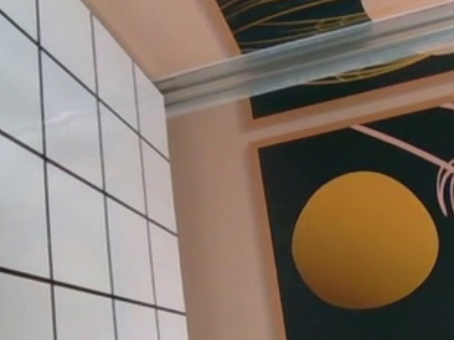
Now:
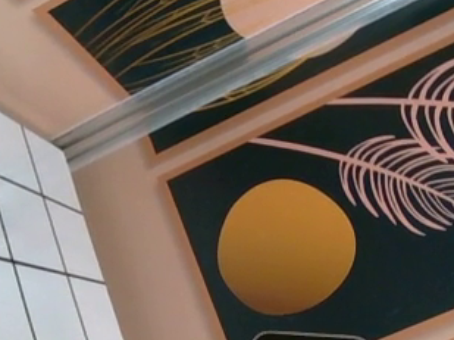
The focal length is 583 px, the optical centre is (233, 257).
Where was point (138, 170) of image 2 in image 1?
[232, 131]
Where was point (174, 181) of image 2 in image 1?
[265, 150]
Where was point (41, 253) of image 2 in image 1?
[129, 191]
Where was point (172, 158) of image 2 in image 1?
[269, 126]
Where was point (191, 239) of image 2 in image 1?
[270, 211]
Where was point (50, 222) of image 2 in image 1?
[141, 163]
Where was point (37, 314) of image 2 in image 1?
[117, 250]
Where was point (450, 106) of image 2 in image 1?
out of view
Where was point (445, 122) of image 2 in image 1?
out of view
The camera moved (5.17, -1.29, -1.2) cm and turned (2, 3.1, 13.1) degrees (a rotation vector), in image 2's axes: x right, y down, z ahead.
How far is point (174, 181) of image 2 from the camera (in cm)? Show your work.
In image 1: (265, 150)
Lens distortion: small
With the camera's turn undone = (265, 150) rotated by (-2, -3.1, -13.1) degrees = (211, 170)
Parallax in x = 211 - 174 = 37 px
Pixels from centre = 211 - 233 = -22 px
Depth = (focal length * move right - pixels from centre * move ahead) / parallax = (583 * 5.17 - (-22) * (-1.2)) / 37 = (3014.11 - 26.4) / 37 = 2987.71 / 37 = 80.7 cm
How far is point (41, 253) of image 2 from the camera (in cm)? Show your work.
In image 1: (129, 191)
Lens distortion: small
With the camera's turn undone = (129, 191) rotated by (-2, -3.1, -13.1) degrees = (87, 240)
Parallax in x = 87 - 41 = 46 px
Pixels from centre = 87 - 233 = -146 px
Depth = (focal length * move right - pixels from centre * move ahead) / parallax = (583 * 5.17 - (-146) * (-1.2)) / 46 = (3014.11 - 175.2) / 46 = 2838.91 / 46 = 61.7 cm
